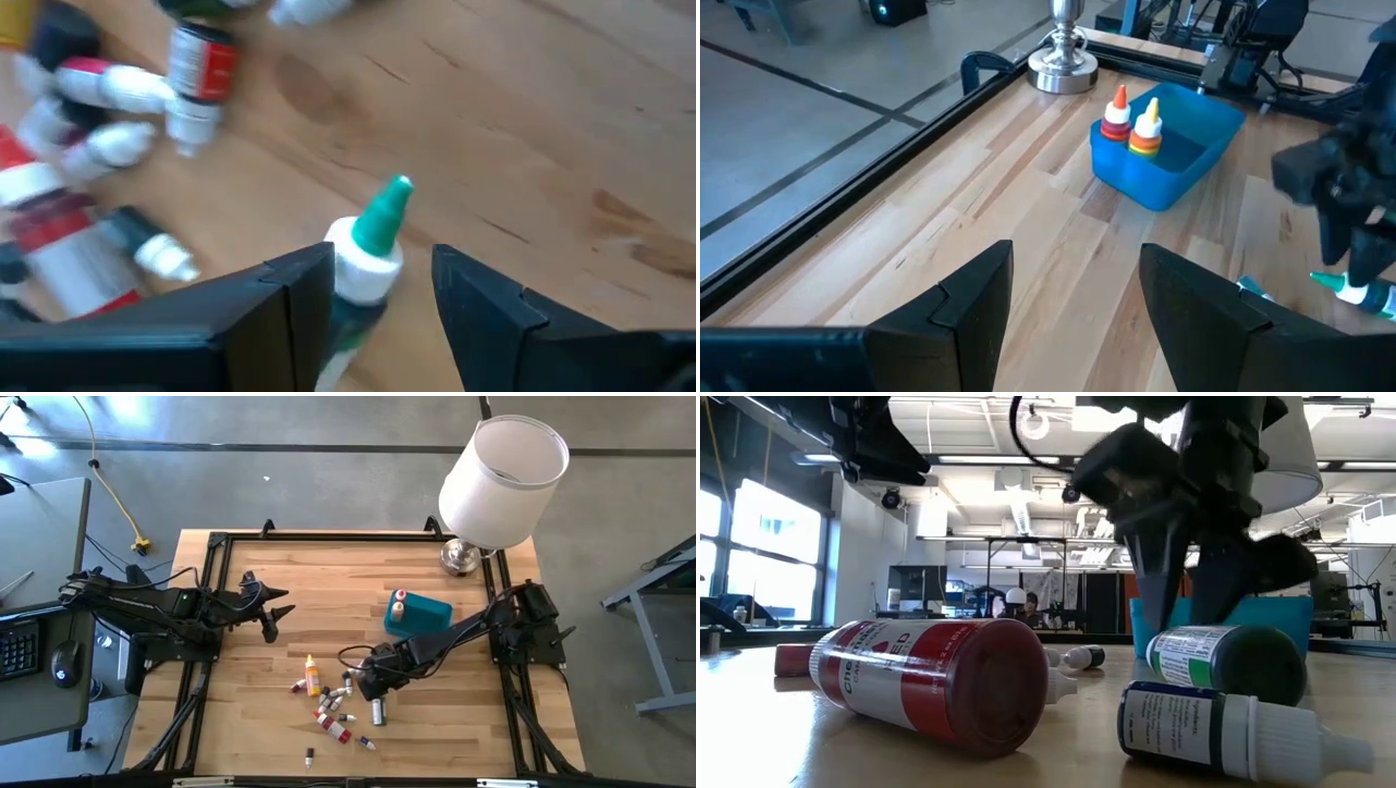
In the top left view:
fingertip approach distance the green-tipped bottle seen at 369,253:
8 mm
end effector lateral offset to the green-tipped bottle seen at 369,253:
6 mm to the left
